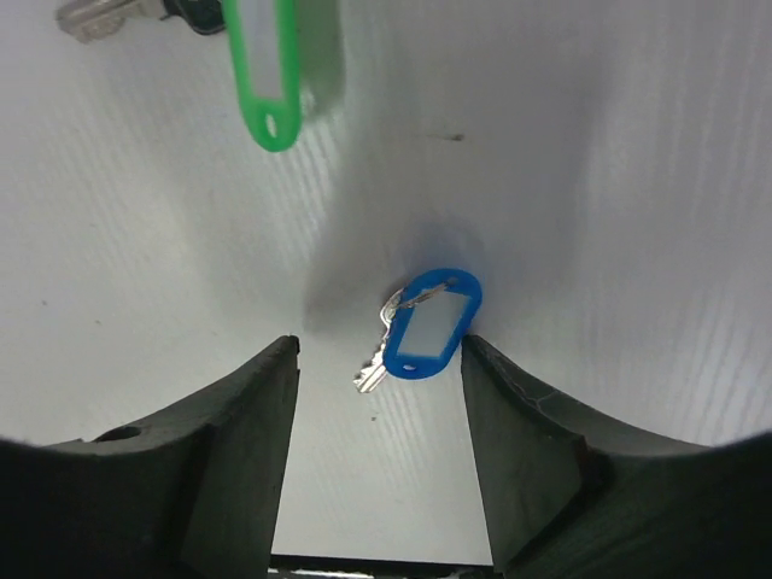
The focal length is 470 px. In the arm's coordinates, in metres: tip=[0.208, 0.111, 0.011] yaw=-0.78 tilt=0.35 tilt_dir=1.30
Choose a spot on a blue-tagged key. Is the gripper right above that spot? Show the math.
Blue-tagged key: at (428, 329)
Spot straight below the gripper: (382, 337)
Gap right in the image ≈ 0.015 m
Gap up in the image ≈ 0.005 m
Image right, in the arm's axes = (cos(yaw), sin(yaw)) = (cos(-0.78), sin(-0.78)) = (0.711, -0.703)
Image up, in the arm's axes = (-sin(yaw), cos(yaw)) = (0.703, 0.711)
Move = gap right × image right + gap up × image up = 0.015 × (0.711, -0.703) + 0.005 × (0.703, 0.711) = (0.014, -0.007) m
Target = tip + move = (0.208, 0.111) + (0.014, -0.007) = (0.222, 0.104) m
Distance to move = √(0.014² + (-0.007)²) = 0.016 m
Lined up (within 0.02 m)? 0.016 < 0.02, so yes
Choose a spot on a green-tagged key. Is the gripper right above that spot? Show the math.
Green-tagged key: at (280, 72)
Spot straight below the gripper: (382, 337)
Gap right in the image ≈ -0.019 m
Gap up in the image ≈ 0.081 m
Image right, in the arm's axes = (cos(yaw), sin(yaw)) = (cos(-0.78), sin(-0.78)) = (0.711, -0.703)
Image up, in the arm's axes = (-sin(yaw), cos(yaw)) = (0.703, 0.711)
Move = gap right × image right + gap up × image up = -0.019 × (0.711, -0.703) + 0.081 × (0.703, 0.711) = (0.043, 0.071) m
Target = tip + move = (0.208, 0.111) + (0.043, 0.071) = (0.251, 0.182) m
Distance to move = √(0.043² + 0.071²) = 0.083 m
Lined up (within 0.02 m)? 0.083 ≥ 0.02, so no
